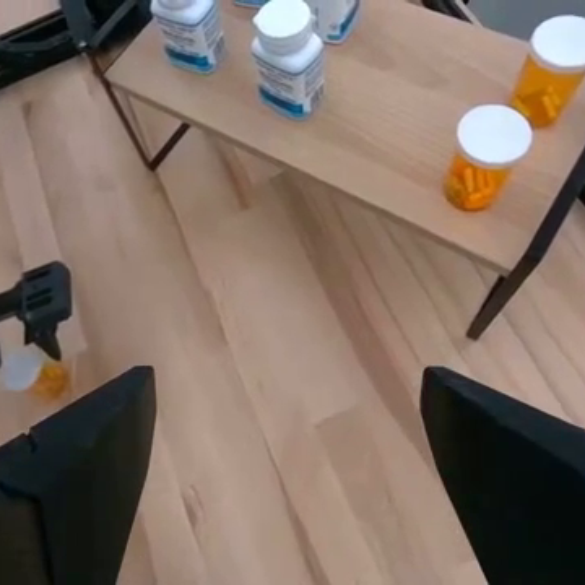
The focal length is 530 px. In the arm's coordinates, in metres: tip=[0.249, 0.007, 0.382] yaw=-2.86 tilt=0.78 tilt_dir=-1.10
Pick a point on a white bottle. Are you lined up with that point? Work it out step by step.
White bottle: at (286, 43)
Where the gripper would land if lowered straight down: (335, 489)
Offset right in the image ≈ -0.012 m
Offset up in the image ≈ 0.283 m
Image right, in the arm's axes = (cos(yaw), sin(yaw)) = (cos(-2.86), sin(-2.86)) = (-0.961, -0.278)
Image up, in the arm's axes = (-sin(yaw), cos(yaw)) = (0.278, -0.961)
Move = offset right × image right + offset up × image up = -0.012 × (-0.961, -0.278) + 0.283 × (0.278, -0.961) = (0.090, -0.269) m
Target = tip + move = (0.249, 0.007) + (0.090, -0.269) = (0.339, -0.262) m
Distance to move = √(0.090² + (-0.269)²) = 0.284 m
Lined up (within 0.02 m)? 0.284 ≥ 0.02, so no
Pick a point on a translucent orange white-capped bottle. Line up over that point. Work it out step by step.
Translucent orange white-capped bottle: at (496, 135)
Where the gripper would land if lowered straight down: (335, 489)
Offset right in the image ≈ 0.117 m
Offset up in the image ≈ 0.198 m
Image right, in the arm's axes = (cos(yaw), sin(yaw)) = (cos(-2.86), sin(-2.86)) = (-0.961, -0.278)
Image up, in the arm's axes = (-sin(yaw), cos(yaw)) = (0.278, -0.961)
Move = offset right × image right + offset up × image up = 0.117 × (-0.961, -0.278) + 0.198 × (0.278, -0.961) = (-0.057, -0.223) m
Target = tip + move = (0.249, 0.007) + (-0.057, -0.223) = (0.192, -0.216) m
Distance to move = √((-0.057)² + (-0.223)²) = 0.230 m
Lined up before moving (within 0.02 m)? 0.230 ≥ 0.02, so no
